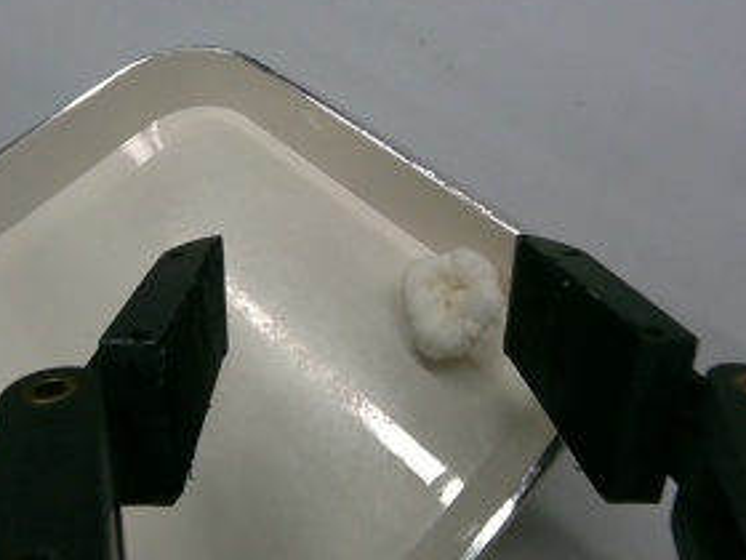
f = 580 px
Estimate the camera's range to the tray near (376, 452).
11.8 cm.
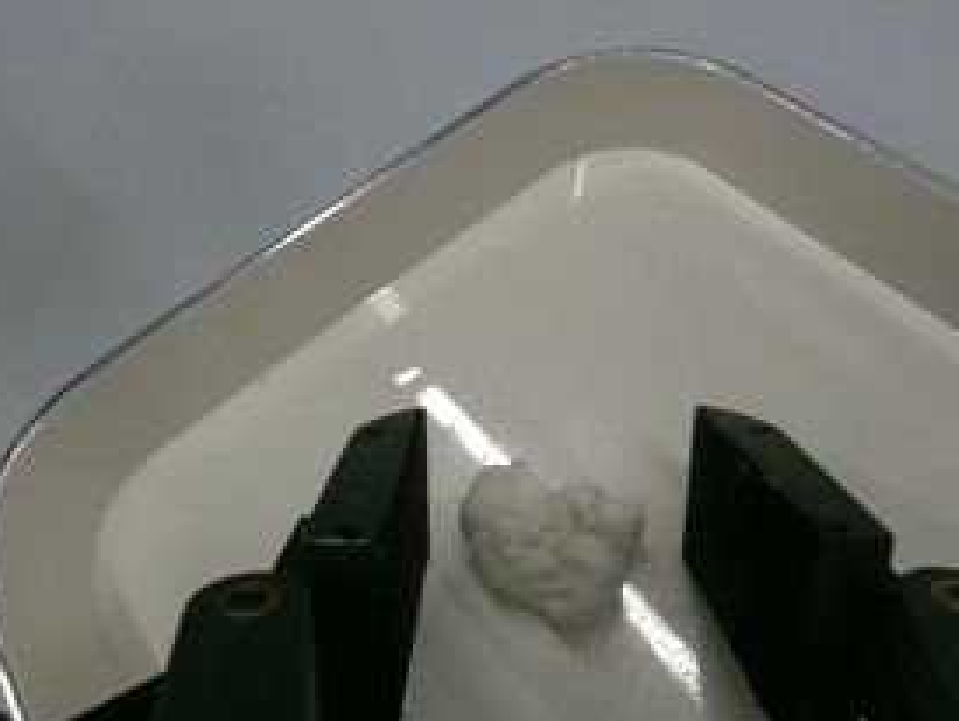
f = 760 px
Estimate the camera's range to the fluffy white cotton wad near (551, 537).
10.1 cm.
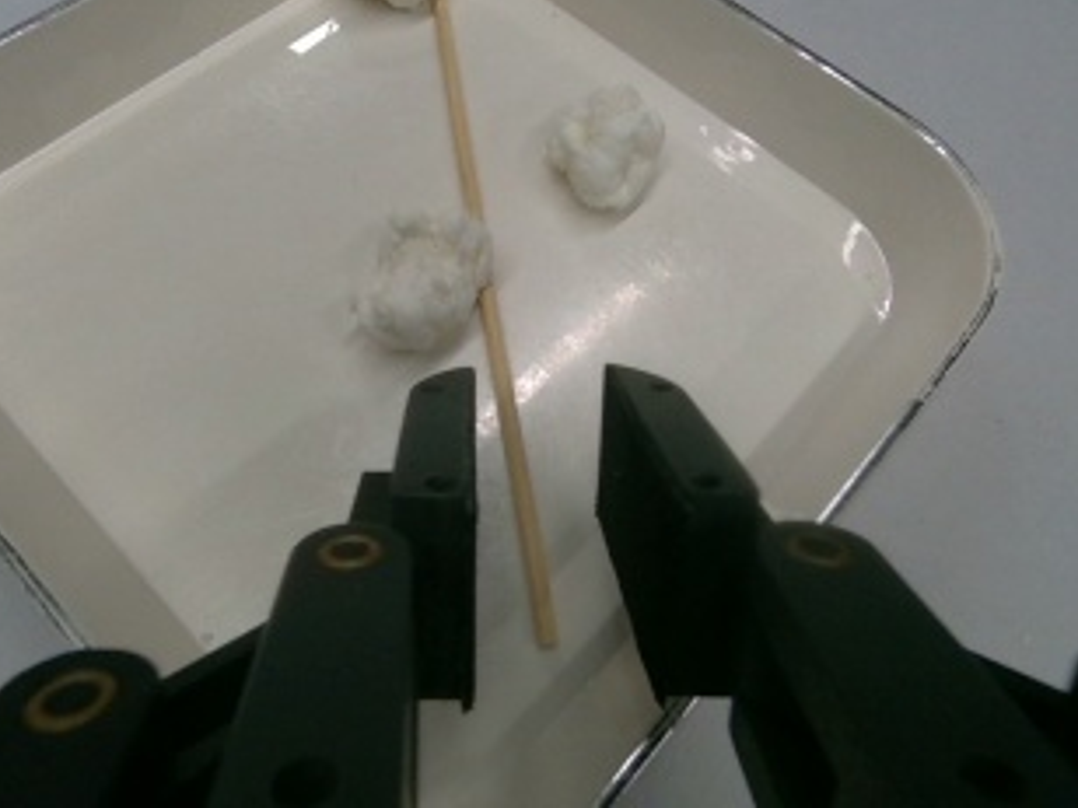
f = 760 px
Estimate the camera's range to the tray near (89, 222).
13.6 cm.
